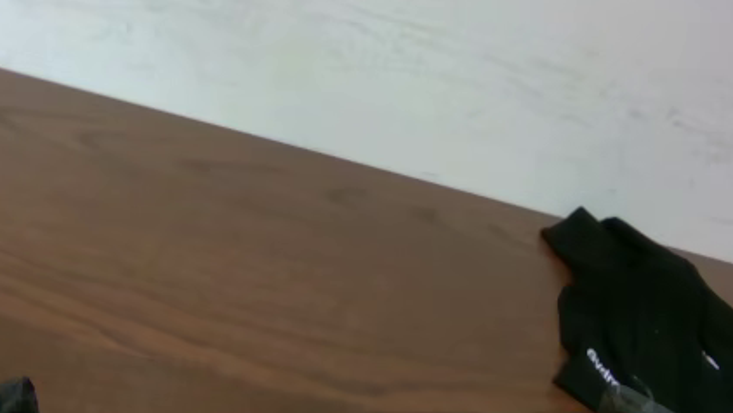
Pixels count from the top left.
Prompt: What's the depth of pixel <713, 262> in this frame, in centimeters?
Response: 65.6

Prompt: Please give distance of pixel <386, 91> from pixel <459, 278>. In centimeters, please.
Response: 21.9

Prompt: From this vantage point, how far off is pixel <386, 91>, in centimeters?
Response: 59.0

